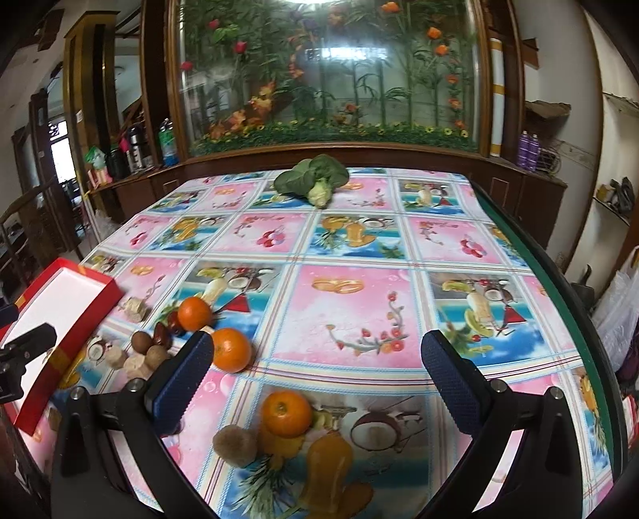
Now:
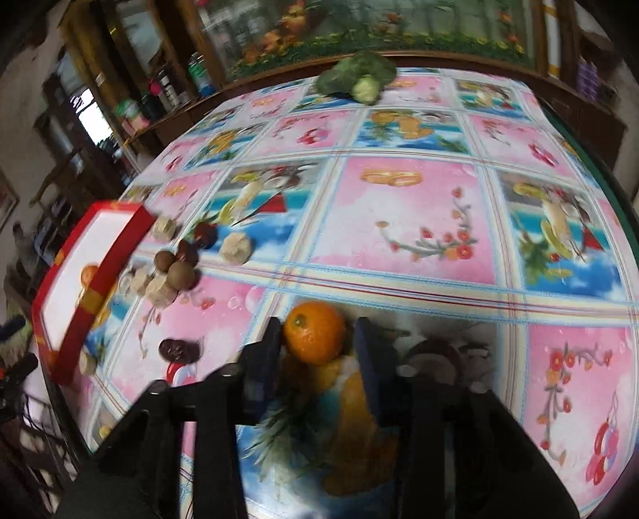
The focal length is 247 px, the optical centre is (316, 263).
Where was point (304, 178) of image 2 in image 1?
[264, 282]
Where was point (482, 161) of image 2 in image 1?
[415, 264]
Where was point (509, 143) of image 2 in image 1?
[442, 242]
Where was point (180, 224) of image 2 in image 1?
[150, 307]
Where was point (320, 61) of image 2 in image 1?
[279, 148]
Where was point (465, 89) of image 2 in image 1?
[408, 189]
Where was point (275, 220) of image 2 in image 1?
[240, 319]
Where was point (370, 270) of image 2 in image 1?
[322, 364]
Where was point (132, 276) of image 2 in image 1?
[103, 346]
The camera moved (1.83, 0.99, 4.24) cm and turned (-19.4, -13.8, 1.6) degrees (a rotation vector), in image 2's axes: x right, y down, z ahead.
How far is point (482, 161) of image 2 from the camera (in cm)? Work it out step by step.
Match in image 1: (415, 264)
Lens distortion: too large to triangulate
Depth by eye ≈ 18.5 cm
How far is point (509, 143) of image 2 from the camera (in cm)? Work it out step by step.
Match in image 1: (442, 242)
Lens distortion: too large to triangulate
Depth by eye ≈ 19.5 cm
